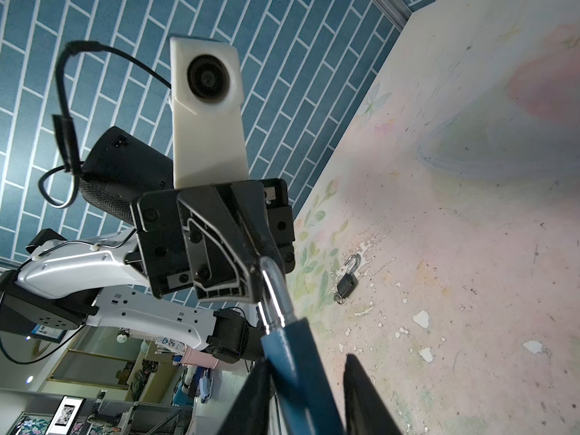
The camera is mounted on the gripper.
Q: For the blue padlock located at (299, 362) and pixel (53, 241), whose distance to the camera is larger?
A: Pixel (53, 241).
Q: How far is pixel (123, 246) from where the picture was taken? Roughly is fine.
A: ~271 mm.
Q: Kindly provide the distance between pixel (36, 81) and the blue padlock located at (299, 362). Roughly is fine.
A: ~789 mm.
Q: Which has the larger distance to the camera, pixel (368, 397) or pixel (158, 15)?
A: Pixel (158, 15).
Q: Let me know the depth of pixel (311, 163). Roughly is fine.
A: ~738 mm.
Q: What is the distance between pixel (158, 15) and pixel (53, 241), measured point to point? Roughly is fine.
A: ~490 mm.
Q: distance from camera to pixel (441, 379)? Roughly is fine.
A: ~231 mm.
